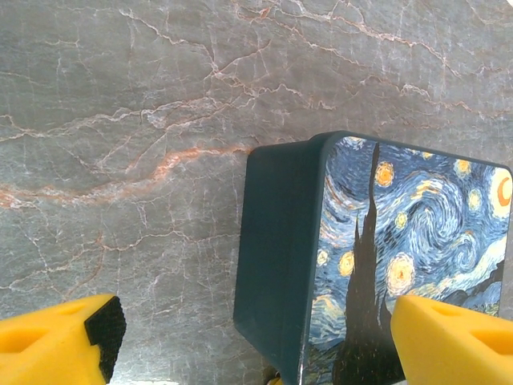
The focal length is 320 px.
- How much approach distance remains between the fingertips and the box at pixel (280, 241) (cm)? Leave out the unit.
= 6.3
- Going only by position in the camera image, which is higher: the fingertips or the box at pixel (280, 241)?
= the box at pixel (280, 241)
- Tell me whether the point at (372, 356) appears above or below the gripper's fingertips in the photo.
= below
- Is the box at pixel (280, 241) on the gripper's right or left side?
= right
